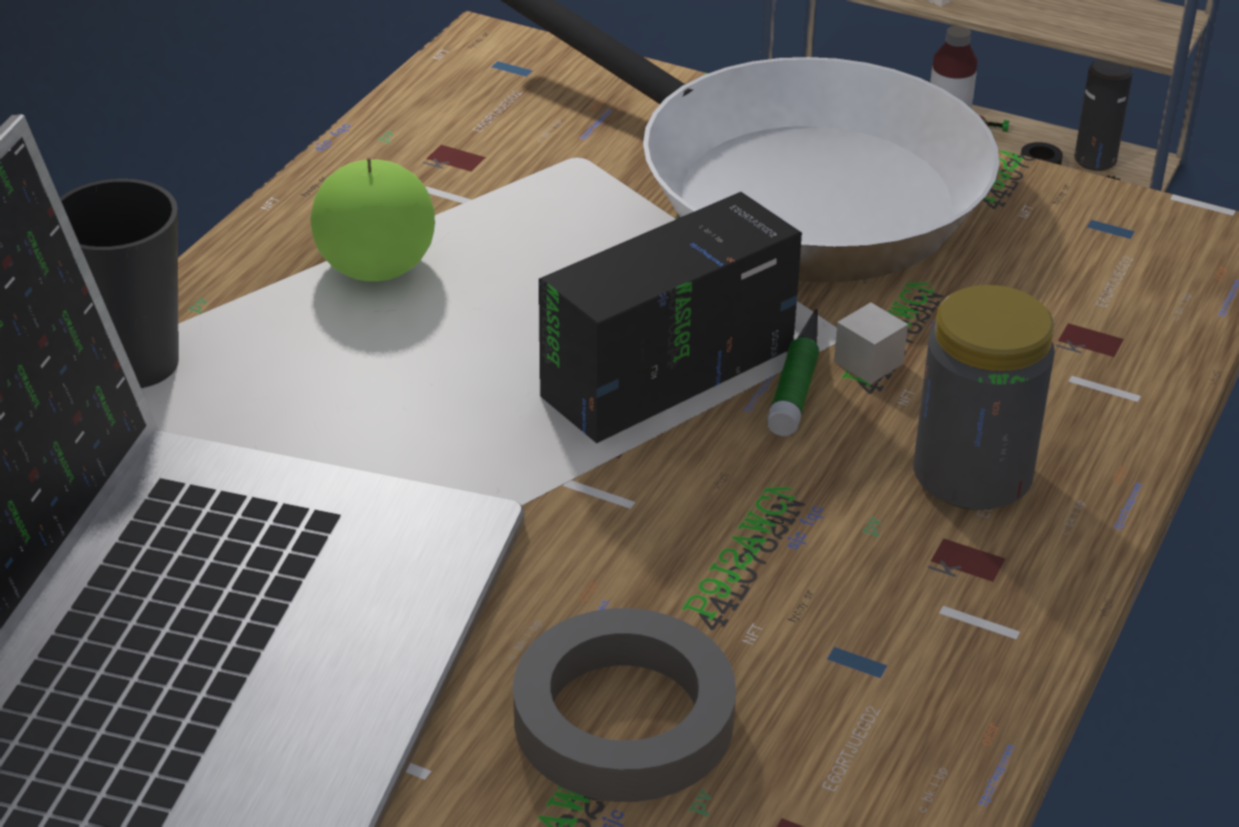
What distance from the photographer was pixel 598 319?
1257mm

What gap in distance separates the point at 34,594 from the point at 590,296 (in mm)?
352

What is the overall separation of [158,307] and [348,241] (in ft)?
0.454

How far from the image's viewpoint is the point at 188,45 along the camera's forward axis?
2.964 meters

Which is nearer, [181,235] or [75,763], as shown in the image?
[75,763]

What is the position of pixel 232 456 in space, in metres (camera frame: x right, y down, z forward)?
(-0.225, 0.025, 1.279)

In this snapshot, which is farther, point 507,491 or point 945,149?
point 945,149

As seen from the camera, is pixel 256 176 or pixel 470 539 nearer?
pixel 470 539

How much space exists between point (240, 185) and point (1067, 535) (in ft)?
5.413

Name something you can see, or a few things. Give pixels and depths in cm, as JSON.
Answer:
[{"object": "jar", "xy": [983, 397], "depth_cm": 121.1}, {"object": "box", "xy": [667, 315], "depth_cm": 129.0}]

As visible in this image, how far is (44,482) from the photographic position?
1.191 m

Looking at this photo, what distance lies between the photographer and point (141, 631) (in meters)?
1.164

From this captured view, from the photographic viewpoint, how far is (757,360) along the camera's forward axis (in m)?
1.368

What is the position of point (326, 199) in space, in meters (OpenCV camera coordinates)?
(-0.186, -0.136, 1.399)

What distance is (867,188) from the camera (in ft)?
5.003

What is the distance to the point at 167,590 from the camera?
1189 millimetres

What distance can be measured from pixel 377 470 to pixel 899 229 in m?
0.415

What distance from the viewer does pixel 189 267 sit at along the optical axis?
4.750ft
